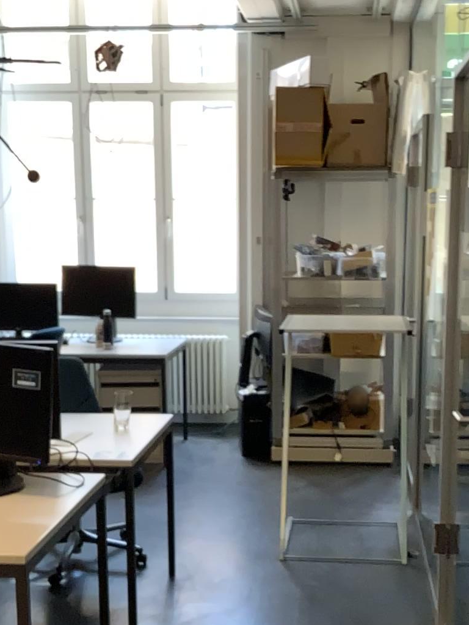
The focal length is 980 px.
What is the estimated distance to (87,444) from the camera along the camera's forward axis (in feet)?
12.3

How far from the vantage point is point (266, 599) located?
4006 mm

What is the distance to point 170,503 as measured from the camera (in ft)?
14.0

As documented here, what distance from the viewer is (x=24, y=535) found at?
8.59 ft
